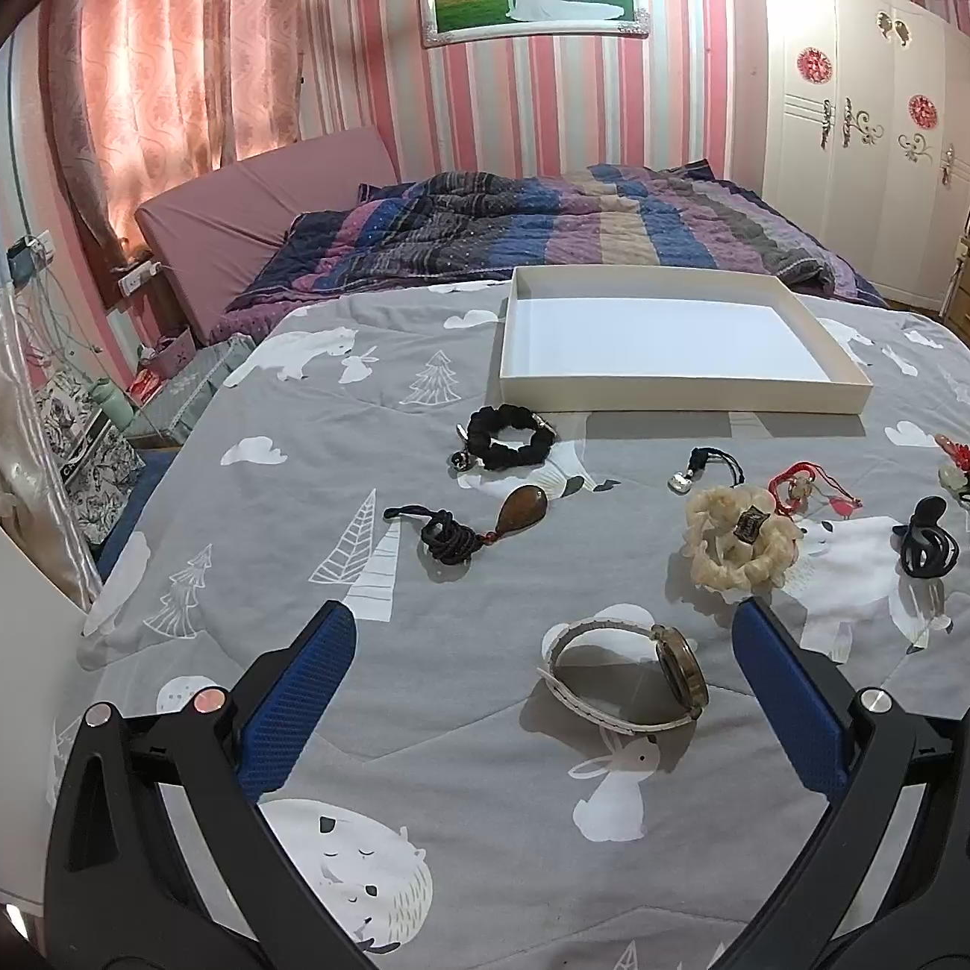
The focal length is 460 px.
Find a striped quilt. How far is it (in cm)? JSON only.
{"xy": [451, 227], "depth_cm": 149.2}
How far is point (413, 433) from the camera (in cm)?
35.1
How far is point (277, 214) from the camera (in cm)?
147.0
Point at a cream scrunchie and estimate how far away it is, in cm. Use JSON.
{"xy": [725, 564], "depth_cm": 25.3}
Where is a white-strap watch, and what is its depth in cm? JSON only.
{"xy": [675, 654], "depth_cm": 18.6}
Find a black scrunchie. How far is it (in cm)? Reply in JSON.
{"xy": [489, 418], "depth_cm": 33.8}
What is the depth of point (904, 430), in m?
0.337
